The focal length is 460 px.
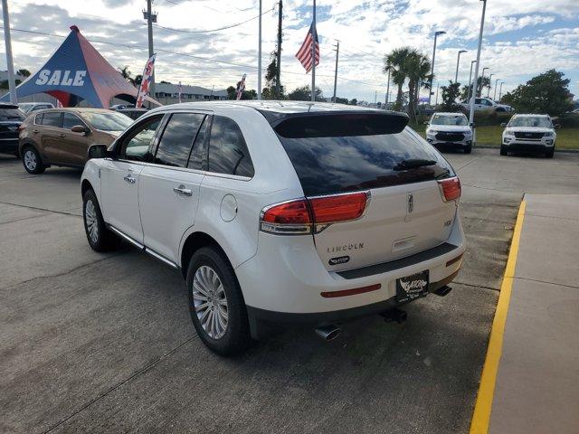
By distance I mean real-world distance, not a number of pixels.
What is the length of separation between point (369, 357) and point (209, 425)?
4.06 feet

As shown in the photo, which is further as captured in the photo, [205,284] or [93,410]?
[205,284]

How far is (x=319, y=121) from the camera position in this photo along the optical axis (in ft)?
9.95

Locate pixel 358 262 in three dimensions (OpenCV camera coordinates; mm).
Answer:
(429, 283, 2857)

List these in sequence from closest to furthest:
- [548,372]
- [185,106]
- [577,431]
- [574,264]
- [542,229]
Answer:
[577,431]
[548,372]
[185,106]
[574,264]
[542,229]

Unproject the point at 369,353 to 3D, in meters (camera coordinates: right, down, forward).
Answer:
(0.58, 0.98, 3.32)

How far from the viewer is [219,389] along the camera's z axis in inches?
115

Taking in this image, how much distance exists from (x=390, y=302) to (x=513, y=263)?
281 centimetres

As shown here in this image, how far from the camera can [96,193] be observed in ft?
17.1

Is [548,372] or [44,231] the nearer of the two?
[548,372]

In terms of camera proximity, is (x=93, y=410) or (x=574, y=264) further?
(x=574, y=264)

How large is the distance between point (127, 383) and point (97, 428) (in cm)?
42

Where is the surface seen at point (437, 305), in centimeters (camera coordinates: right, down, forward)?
(132, 79, 411)

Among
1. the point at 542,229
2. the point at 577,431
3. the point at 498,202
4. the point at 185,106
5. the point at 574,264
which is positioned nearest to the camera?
the point at 577,431

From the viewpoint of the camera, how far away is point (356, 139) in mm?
3088

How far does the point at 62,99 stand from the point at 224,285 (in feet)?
88.0

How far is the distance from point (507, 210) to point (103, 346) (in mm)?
7050

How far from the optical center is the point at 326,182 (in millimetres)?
2732

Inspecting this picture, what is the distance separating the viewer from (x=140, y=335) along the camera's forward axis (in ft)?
11.8

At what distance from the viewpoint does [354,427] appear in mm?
2564

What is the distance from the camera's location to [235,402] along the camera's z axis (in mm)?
2785

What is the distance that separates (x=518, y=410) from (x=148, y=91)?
879 inches

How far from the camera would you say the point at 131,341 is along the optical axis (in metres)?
3.51
